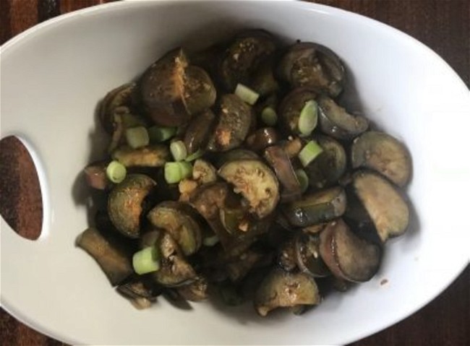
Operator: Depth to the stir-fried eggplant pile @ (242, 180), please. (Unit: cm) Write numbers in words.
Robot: Sixty centimetres.
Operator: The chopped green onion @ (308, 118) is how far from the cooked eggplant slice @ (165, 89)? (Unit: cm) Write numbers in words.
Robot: Eight centimetres.
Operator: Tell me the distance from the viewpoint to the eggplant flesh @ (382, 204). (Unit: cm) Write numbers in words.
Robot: Sixty-one centimetres.
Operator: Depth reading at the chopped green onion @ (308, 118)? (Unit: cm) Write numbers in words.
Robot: Sixty-one centimetres.
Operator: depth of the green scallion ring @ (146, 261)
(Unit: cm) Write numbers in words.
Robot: Sixty-one centimetres.
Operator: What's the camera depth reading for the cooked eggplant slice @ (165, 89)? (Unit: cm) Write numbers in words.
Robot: Sixty-one centimetres.
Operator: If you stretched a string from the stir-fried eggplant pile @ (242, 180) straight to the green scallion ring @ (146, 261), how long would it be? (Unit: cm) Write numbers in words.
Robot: Seven centimetres.
